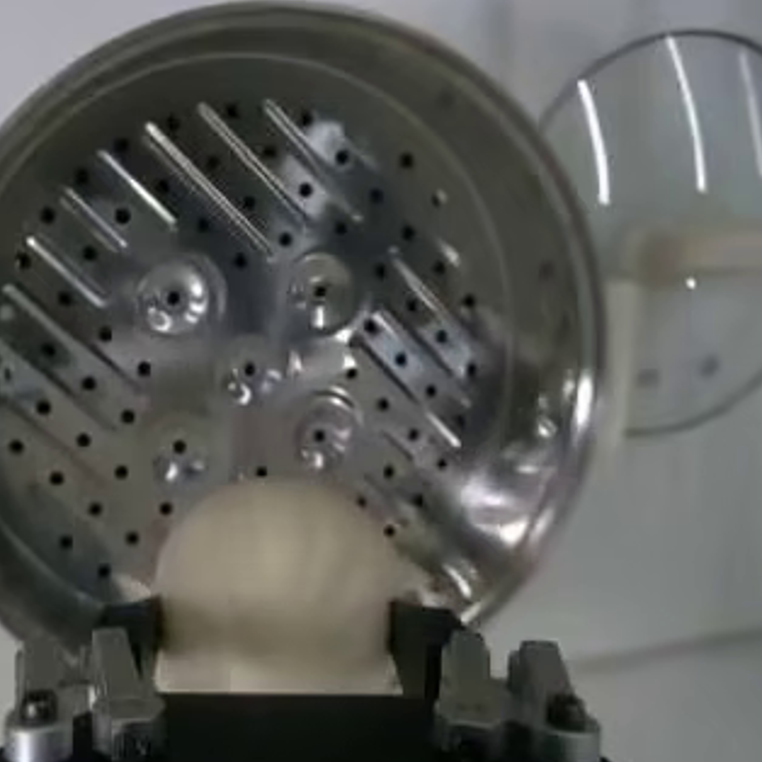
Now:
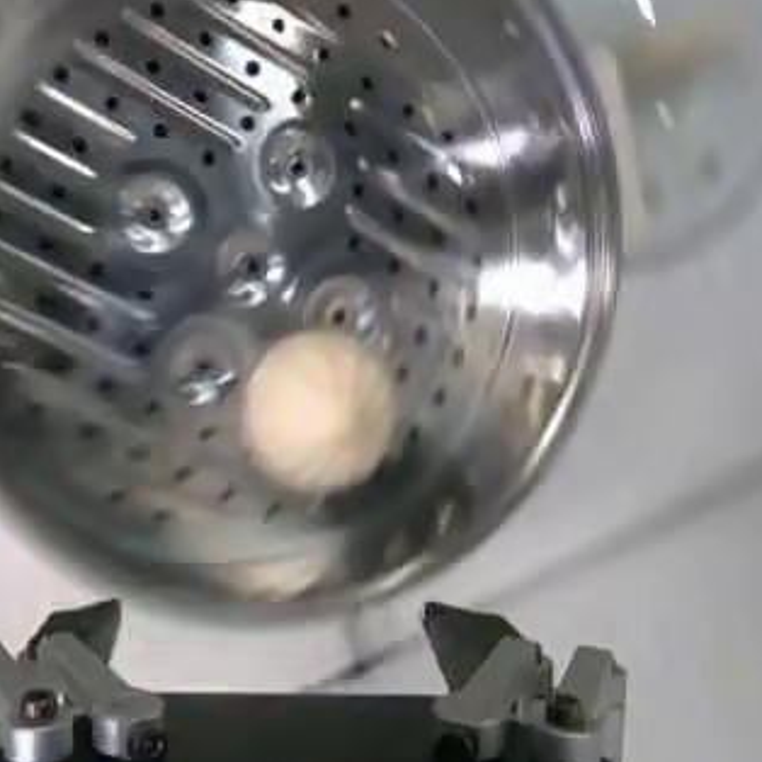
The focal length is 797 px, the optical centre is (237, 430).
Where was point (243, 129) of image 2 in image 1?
[280, 244]
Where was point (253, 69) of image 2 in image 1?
[306, 191]
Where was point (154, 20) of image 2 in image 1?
[226, 120]
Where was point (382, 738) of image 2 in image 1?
on the gripper
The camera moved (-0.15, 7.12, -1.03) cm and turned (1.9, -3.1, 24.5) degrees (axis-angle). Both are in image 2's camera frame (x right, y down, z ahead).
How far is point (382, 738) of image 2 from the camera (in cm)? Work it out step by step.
Same point in image 1: it moves with the camera, so can't triangulate
Estimated depth ~ 15.1 cm
